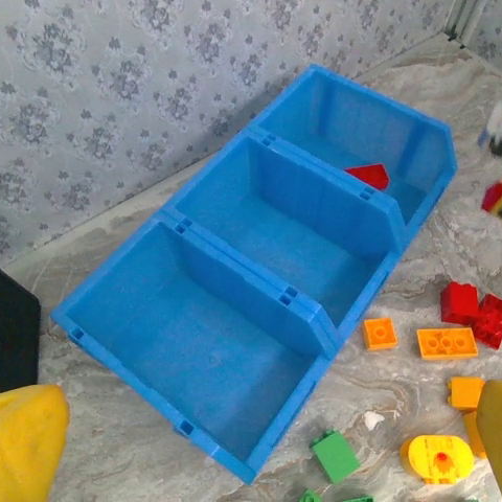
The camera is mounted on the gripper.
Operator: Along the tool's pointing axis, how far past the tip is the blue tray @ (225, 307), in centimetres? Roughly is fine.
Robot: 36 centimetres
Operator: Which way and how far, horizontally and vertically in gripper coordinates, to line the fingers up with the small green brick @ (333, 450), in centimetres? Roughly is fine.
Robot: right 6 centimetres, down 28 centimetres
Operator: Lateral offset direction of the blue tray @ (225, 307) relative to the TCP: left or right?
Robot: left
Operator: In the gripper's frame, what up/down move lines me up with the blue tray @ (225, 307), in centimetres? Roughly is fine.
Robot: down 21 centimetres
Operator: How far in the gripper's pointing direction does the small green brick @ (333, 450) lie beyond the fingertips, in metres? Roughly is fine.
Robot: 0.21 metres
